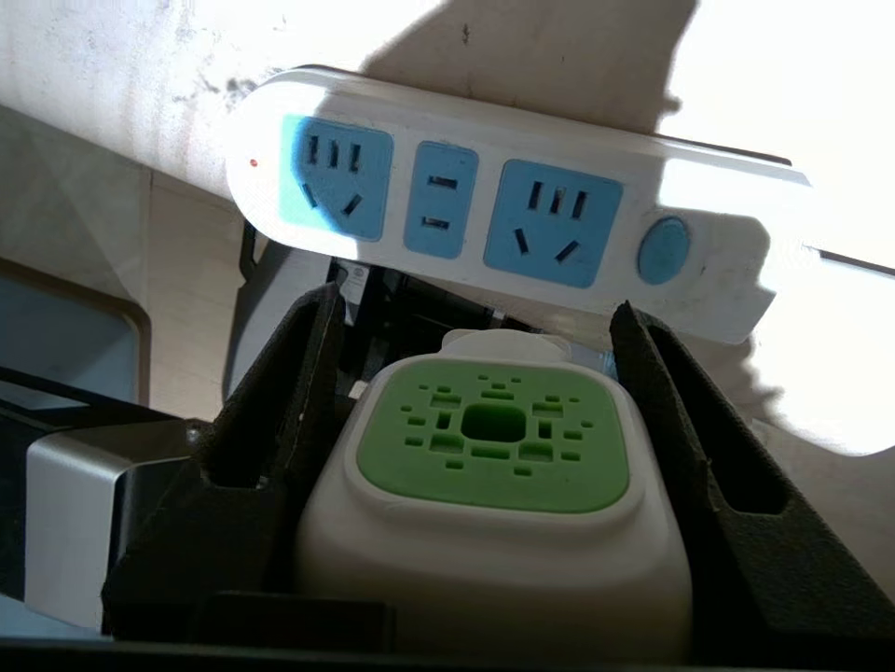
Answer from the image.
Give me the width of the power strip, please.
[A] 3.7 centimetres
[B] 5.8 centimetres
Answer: [B] 5.8 centimetres
